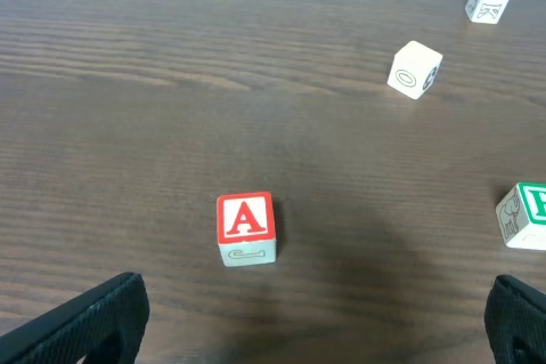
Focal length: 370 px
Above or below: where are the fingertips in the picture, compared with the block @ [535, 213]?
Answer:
The fingertips appear below the block @ [535, 213] in the picture.
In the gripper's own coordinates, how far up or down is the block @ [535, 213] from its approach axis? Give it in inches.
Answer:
It's 1.9 inches down.
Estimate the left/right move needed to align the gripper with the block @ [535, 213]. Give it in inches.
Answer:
From here, 5.1 inches right.
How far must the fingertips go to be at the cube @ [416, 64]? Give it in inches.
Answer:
Around 9.4 inches, I'd say.
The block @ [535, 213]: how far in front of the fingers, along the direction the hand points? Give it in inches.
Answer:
Approximately 4.3 inches.
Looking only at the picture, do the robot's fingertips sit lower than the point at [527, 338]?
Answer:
No.
